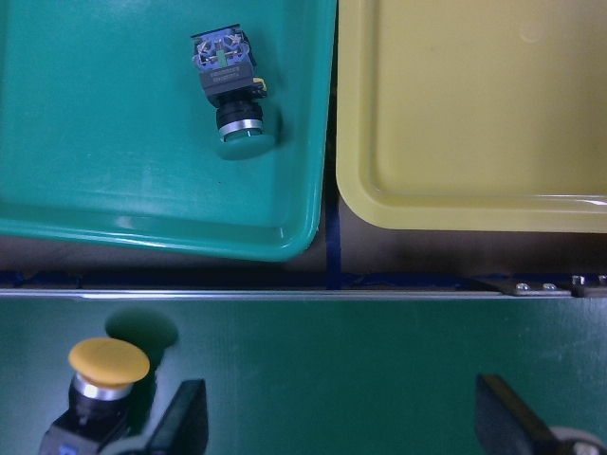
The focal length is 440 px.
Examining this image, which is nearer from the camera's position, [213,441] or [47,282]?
[213,441]

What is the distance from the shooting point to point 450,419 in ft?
0.781

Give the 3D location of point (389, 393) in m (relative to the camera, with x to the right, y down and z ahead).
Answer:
(0.045, 0.090, 0.239)

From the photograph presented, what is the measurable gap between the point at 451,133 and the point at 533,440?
22.7 centimetres

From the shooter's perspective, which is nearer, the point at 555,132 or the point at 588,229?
the point at 588,229

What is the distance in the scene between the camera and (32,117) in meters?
0.305

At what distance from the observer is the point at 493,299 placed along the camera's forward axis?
0.772 ft

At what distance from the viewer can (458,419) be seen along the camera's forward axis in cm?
23.8

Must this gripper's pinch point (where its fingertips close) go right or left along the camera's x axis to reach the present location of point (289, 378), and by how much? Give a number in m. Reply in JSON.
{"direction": "left", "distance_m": 0.020}

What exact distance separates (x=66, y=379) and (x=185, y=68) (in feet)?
0.684

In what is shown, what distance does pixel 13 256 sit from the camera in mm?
312

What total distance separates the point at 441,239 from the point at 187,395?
21.9cm

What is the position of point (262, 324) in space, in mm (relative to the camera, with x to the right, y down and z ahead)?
(-24, 53, 240)

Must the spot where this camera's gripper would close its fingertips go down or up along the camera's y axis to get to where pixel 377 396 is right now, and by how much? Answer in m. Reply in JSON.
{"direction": "down", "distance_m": 0.034}

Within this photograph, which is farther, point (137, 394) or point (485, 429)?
point (137, 394)

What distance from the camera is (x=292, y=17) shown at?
29.8 centimetres

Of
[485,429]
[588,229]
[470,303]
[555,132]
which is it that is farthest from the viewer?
[555,132]

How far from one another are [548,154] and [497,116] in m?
0.043

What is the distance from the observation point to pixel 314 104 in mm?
279

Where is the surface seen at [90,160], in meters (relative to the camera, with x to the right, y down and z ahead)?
(-0.149, -0.046, 0.305)

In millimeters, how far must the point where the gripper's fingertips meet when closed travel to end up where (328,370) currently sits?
82

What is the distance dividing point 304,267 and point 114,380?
13.7 centimetres

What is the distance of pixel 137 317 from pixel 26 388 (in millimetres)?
77

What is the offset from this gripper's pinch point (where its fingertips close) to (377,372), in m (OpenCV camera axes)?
(0.027, 0.021, 0.079)

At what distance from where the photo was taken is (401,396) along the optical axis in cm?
23.9

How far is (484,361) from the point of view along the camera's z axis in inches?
9.31

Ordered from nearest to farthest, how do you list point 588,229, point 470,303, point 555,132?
point 470,303
point 588,229
point 555,132
